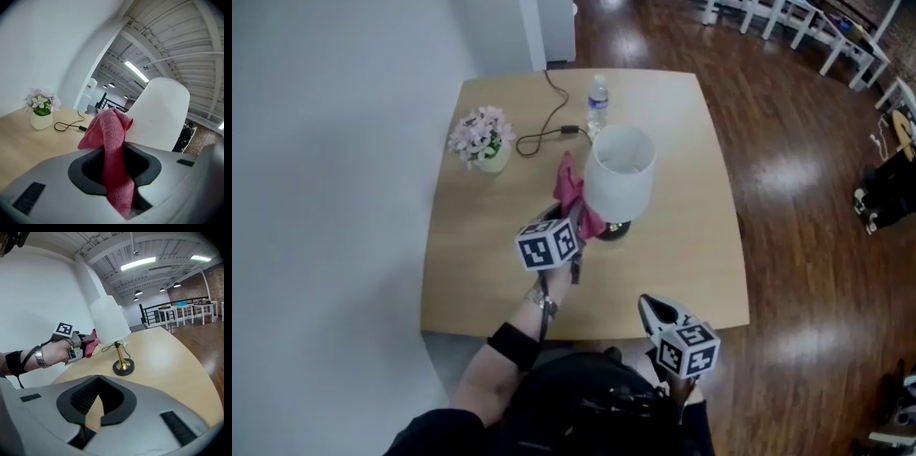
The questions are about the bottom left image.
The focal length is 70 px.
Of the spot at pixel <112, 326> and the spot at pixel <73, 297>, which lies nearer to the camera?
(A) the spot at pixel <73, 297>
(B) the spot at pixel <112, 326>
B
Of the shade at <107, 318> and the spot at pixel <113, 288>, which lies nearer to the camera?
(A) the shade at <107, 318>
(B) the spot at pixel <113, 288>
A
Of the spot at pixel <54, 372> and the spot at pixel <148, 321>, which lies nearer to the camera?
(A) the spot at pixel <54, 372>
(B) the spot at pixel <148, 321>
A
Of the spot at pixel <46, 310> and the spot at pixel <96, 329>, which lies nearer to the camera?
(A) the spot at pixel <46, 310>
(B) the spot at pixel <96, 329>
B
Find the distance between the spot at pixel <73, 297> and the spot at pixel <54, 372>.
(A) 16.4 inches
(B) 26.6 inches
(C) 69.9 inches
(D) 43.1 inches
D
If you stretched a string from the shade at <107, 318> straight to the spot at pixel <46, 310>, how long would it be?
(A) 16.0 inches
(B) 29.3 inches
B
